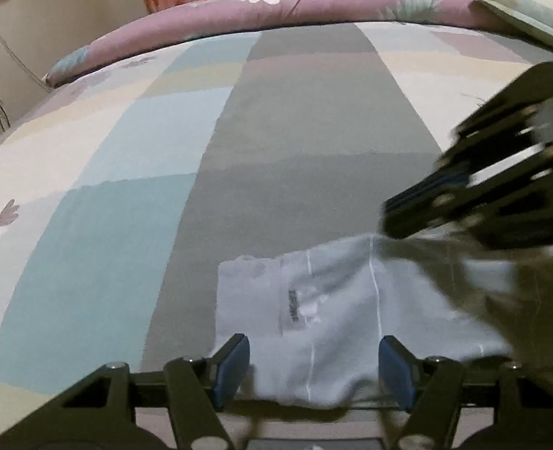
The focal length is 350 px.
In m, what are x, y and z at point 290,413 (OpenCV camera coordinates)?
(0.006, 0.098, 0.168)

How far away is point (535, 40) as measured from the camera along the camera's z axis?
0.69 meters

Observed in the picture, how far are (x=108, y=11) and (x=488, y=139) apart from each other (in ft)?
8.77

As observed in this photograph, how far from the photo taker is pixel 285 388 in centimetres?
16.4

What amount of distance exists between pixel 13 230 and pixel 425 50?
73.1 cm

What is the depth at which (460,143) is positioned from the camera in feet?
0.59

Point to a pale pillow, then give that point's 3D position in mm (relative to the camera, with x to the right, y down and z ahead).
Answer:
(529, 5), at (631, -607, 614)

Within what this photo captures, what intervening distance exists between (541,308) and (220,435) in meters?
0.21

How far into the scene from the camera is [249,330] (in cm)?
19.3

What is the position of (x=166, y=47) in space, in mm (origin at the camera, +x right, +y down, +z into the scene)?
(-312, -493, 862)

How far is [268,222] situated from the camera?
0.28m

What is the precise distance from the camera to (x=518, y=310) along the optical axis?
177 millimetres

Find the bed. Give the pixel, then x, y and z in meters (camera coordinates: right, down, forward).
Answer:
[308, 139], at (0.032, -0.090, 0.361)

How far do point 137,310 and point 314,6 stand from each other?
2.846 feet

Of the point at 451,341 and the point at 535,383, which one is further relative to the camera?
the point at 451,341

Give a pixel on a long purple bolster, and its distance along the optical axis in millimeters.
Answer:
[222, 19], 831 millimeters

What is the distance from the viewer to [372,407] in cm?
16.2

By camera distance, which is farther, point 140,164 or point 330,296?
point 140,164

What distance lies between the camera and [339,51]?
0.60 m

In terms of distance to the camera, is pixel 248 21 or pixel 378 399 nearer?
pixel 378 399
